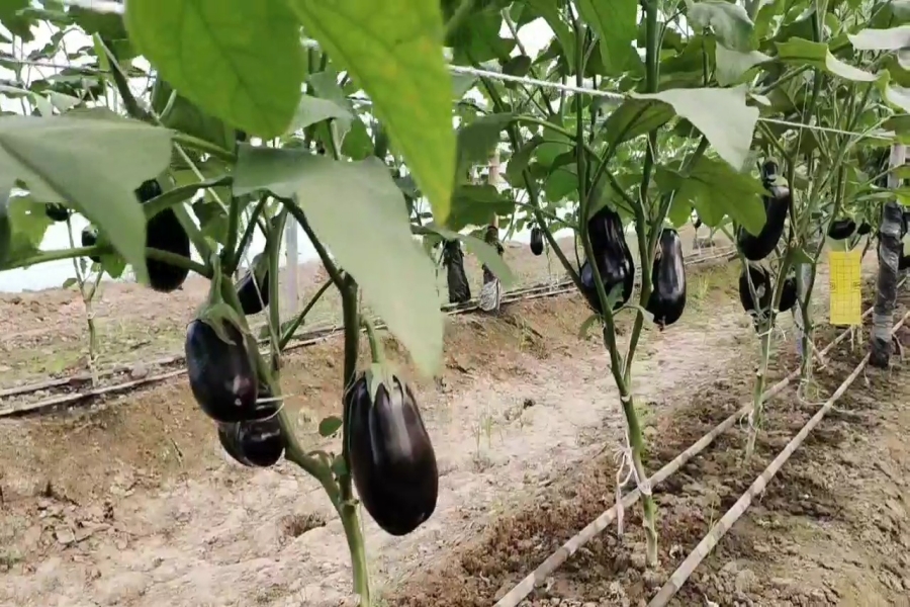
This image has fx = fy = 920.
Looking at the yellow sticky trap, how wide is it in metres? 0.09 metres
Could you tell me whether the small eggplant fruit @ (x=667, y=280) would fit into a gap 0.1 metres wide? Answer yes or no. yes
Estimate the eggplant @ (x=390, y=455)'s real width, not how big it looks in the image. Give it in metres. 0.10 metres
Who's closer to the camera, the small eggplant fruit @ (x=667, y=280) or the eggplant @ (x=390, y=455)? the eggplant
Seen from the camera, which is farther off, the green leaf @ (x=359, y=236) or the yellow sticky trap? the yellow sticky trap
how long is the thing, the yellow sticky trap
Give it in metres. 0.20 metres
